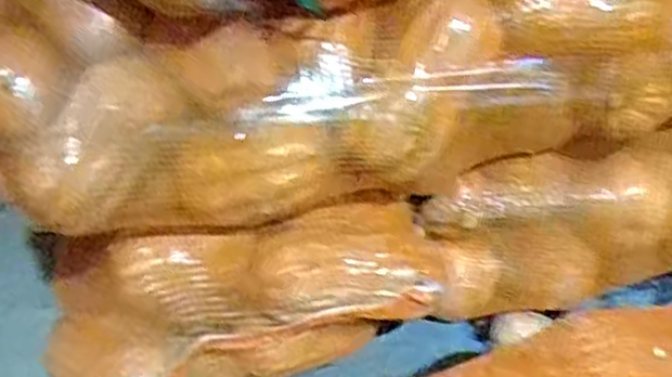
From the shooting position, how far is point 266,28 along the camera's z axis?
2.410 ft

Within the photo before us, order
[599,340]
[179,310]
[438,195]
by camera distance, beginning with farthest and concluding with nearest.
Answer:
[438,195]
[179,310]
[599,340]

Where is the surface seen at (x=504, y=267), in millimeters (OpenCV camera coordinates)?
(206, 96, 953)

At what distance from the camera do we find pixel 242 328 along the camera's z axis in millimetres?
853

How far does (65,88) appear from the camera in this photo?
0.75 meters

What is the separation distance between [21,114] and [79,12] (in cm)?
10.4

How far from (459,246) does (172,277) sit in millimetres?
328

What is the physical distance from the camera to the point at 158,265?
82.1 cm

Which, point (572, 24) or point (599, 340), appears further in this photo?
point (572, 24)

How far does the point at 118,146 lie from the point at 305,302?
232 mm

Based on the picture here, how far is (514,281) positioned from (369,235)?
216 millimetres

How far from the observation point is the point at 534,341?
599 mm

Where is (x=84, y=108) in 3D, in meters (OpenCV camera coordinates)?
(-0.229, -0.073, 0.739)

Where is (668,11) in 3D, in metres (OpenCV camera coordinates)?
(0.334, -0.178, 0.770)

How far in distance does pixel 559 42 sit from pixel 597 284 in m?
0.38

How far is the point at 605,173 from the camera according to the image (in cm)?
91.8

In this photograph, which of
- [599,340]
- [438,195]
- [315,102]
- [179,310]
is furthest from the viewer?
[438,195]

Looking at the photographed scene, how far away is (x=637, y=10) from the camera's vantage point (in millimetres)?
761

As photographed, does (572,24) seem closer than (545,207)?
Yes

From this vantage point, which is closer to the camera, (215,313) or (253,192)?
(253,192)

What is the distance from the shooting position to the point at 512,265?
953mm

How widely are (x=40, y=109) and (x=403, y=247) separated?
399 millimetres

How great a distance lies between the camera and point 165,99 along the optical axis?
73.8 cm
